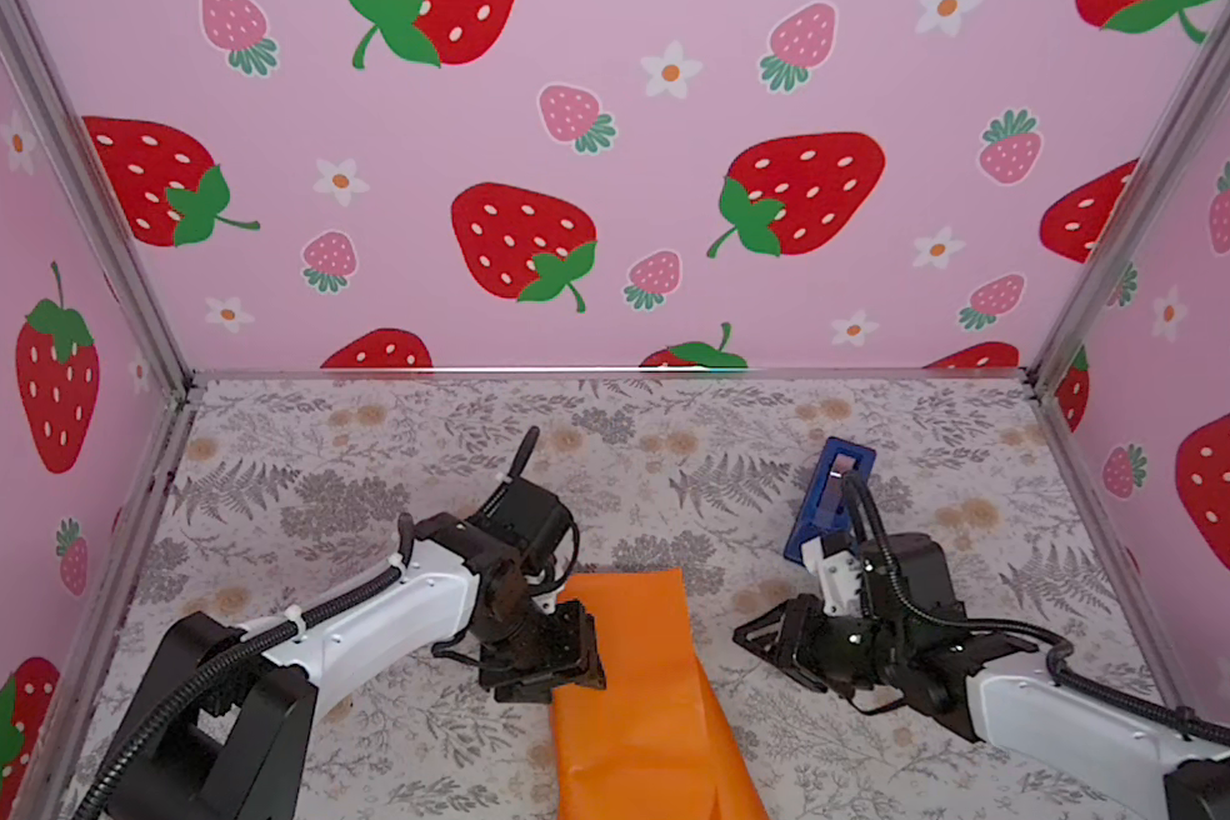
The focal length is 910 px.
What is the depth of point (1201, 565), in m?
0.956
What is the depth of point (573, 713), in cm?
85.3
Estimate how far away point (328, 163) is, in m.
1.039
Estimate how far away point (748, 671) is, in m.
0.960
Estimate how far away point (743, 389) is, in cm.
123.8
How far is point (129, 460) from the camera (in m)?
1.189
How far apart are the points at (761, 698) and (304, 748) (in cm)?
57.3
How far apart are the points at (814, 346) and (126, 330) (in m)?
0.910
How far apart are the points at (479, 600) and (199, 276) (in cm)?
70.7
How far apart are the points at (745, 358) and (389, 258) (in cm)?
49.9
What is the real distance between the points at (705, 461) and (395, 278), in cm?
45.9
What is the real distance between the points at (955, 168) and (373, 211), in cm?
68.1
